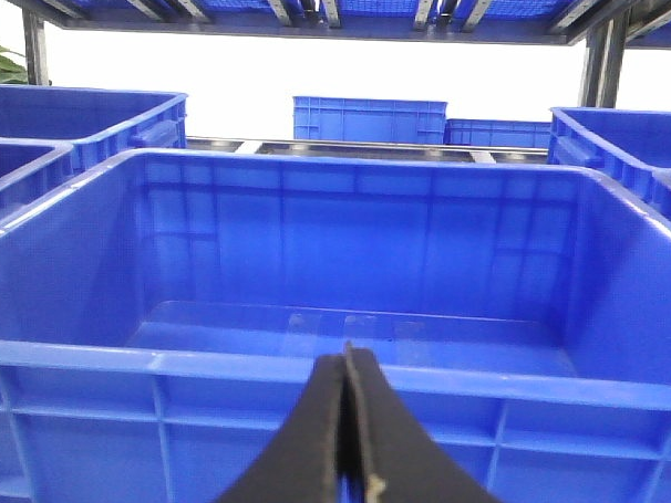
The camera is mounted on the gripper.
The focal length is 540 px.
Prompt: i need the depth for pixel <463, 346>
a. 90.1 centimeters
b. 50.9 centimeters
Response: b

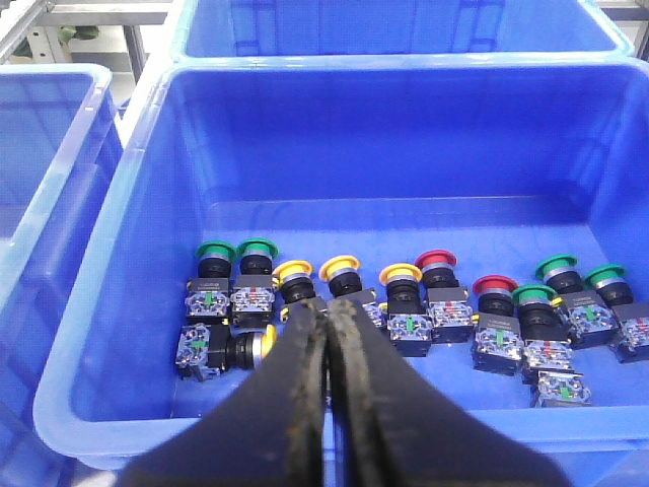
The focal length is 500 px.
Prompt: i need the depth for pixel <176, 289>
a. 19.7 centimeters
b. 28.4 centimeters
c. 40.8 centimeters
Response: c

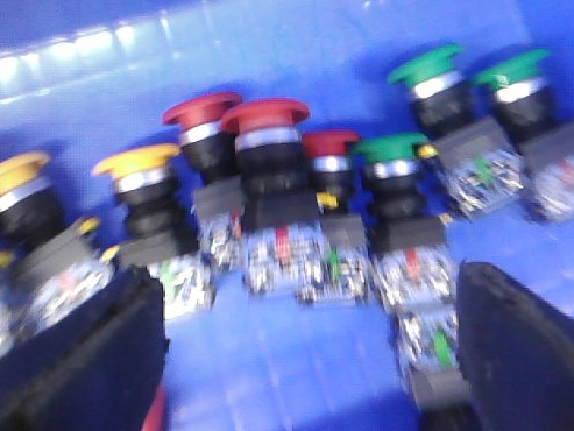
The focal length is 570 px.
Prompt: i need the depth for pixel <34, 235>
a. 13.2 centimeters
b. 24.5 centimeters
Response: b

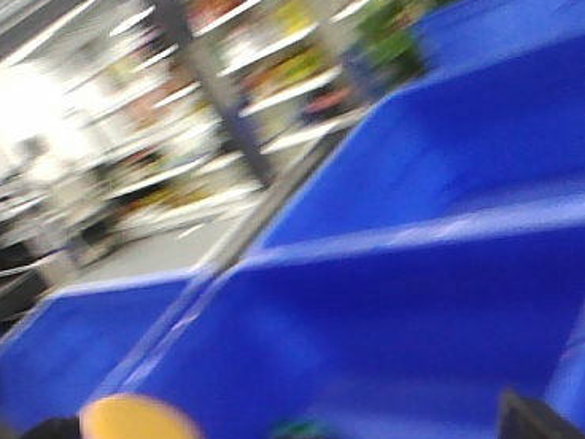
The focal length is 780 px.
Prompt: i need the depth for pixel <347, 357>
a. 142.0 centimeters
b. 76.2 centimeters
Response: b

